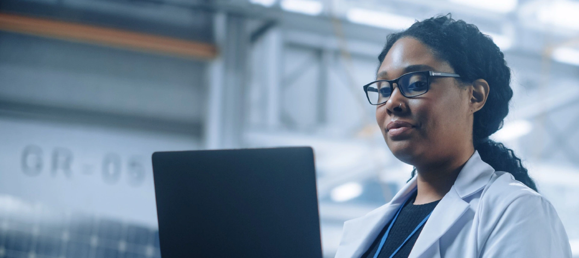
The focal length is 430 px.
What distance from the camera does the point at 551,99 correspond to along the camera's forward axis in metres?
5.00

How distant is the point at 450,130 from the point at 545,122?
5.61 meters

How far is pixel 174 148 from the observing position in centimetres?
375

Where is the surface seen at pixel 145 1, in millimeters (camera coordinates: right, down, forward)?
(-1086, -967, 3225)

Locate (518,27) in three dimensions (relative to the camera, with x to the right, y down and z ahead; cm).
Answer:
(243, -108, 452)

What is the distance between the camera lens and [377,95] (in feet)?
3.76

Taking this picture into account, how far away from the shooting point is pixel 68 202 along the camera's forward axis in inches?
132

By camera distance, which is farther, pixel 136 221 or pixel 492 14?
pixel 492 14

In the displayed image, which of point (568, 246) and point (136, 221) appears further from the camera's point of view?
point (136, 221)

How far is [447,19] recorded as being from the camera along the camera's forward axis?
1087mm

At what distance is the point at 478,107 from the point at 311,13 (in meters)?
2.66

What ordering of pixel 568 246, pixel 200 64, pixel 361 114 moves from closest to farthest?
pixel 568 246, pixel 200 64, pixel 361 114

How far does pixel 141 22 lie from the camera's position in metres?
3.45

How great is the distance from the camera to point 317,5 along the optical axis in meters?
3.82

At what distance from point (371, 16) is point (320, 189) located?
169 centimetres

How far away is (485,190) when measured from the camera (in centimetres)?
89

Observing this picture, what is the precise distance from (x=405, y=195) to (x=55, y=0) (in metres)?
3.17

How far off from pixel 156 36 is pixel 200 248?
2.75m

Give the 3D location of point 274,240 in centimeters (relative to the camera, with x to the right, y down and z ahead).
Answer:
(-3, 21, 80)

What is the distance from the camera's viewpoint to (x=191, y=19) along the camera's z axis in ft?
11.9

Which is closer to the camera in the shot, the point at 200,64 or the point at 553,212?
the point at 553,212

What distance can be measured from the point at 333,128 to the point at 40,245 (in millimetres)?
2822

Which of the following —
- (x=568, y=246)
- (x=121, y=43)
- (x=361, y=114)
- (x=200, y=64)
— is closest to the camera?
(x=568, y=246)
